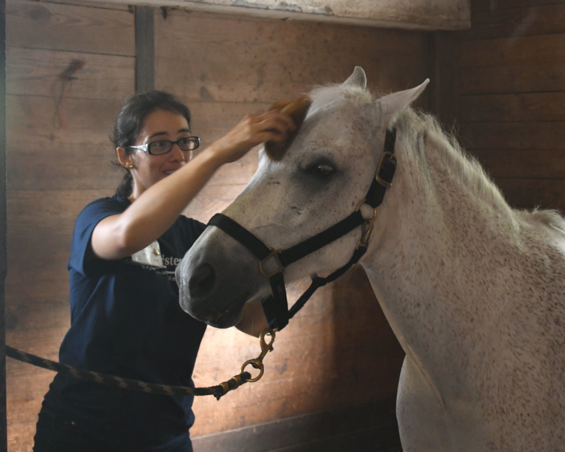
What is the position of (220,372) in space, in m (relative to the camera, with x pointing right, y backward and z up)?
(-0.27, -2.40, -0.63)

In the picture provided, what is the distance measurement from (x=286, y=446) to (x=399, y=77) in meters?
1.86

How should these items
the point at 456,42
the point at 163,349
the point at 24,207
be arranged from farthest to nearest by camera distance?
the point at 456,42
the point at 24,207
the point at 163,349

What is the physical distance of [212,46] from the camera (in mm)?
2301

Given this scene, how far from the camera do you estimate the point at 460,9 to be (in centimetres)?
263

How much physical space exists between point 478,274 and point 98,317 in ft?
2.77

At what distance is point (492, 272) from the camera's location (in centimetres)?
109

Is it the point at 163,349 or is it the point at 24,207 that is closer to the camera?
the point at 163,349

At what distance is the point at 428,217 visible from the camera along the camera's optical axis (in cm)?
110

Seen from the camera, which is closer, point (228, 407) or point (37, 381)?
point (37, 381)

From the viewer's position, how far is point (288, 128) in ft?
3.55

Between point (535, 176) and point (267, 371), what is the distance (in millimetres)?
1512

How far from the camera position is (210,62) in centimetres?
230

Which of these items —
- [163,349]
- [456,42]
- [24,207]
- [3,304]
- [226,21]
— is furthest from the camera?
[456,42]

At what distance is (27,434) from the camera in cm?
206

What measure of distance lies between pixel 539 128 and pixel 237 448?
198 cm

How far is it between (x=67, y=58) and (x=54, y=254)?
70cm

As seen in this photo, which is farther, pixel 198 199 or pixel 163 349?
pixel 198 199

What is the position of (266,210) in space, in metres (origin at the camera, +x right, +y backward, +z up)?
(-0.03, -1.05, 0.03)

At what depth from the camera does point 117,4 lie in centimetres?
209

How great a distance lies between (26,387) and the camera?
2.02 m

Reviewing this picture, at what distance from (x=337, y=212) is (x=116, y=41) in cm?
142

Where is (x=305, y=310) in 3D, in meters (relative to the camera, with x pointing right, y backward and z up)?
(0.11, -2.62, -0.39)
